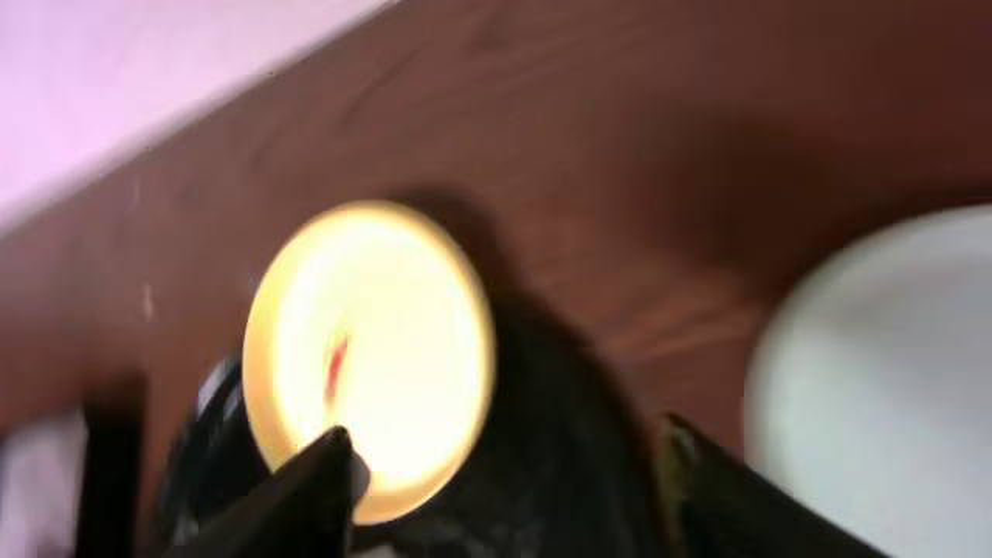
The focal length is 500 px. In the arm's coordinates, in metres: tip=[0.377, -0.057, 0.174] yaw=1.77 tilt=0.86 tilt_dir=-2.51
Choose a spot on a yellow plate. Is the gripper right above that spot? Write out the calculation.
Yellow plate: at (369, 310)
Going straight down, the gripper lands at: (655, 455)
Offset right in the picture ≈ -0.166 m
Offset up in the picture ≈ 0.088 m
Picture right, in the arm's axes = (cos(yaw), sin(yaw)) = (cos(1.77), sin(1.77)) = (-0.198, 0.980)
Picture up, in the arm's axes = (-sin(yaw), cos(yaw)) = (-0.980, -0.198)
Move = offset right × picture right + offset up × picture up = -0.166 × (-0.198, 0.980) + 0.088 × (-0.980, -0.198) = (-0.053, -0.180) m
Target = tip + move = (0.377, -0.057) + (-0.053, -0.180) = (0.324, -0.237) m
Distance to move = √((-0.053)² + (-0.180)²) = 0.188 m
Lined up (within 0.02 m)? 0.188 ≥ 0.02, so no
